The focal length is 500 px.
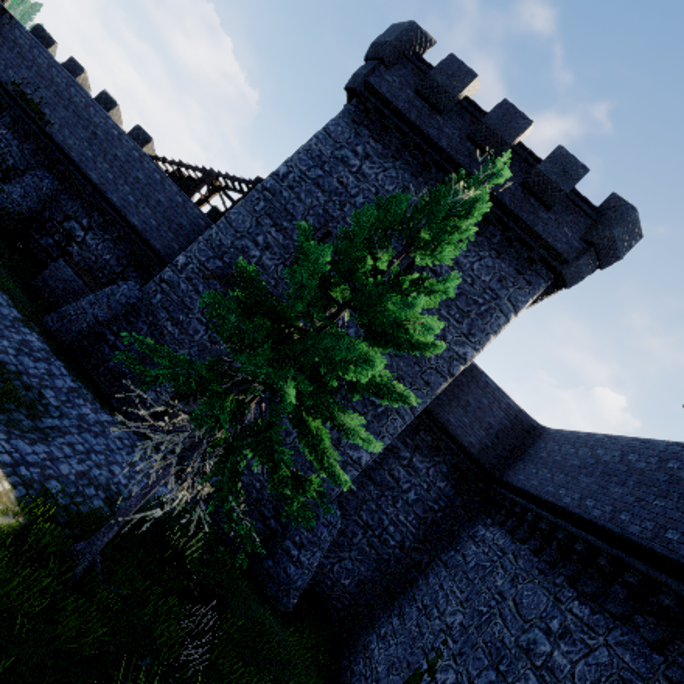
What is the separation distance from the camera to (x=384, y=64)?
17696mm

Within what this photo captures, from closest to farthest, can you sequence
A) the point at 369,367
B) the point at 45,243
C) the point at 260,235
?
the point at 369,367, the point at 260,235, the point at 45,243

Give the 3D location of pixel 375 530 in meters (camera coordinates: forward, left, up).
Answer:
(19.14, -1.20, -6.98)

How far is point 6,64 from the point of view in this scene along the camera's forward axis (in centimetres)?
2189

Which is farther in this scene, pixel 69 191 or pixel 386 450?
pixel 69 191

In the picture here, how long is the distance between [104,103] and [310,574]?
25879 mm

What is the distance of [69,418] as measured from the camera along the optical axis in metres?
12.9

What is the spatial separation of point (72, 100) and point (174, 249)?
29.1 feet

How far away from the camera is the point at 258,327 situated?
329 inches

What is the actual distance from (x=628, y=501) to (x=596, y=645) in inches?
119

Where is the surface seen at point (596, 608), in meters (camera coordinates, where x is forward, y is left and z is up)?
(10.03, -4.82, -5.03)

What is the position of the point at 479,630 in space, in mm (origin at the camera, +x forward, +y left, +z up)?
(12550, -3268, -6866)

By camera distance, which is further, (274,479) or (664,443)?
(664,443)

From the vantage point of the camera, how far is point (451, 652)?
12751mm

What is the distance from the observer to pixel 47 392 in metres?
13.0

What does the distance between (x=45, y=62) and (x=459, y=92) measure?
62.4 ft

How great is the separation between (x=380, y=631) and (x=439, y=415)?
747 cm

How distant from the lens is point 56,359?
14.7m

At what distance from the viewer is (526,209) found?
1711cm

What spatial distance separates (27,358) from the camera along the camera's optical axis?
13.3 meters

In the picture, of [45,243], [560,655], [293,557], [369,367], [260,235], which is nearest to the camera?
[369,367]

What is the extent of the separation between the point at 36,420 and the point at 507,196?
15.7 meters

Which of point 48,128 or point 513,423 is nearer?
point 513,423
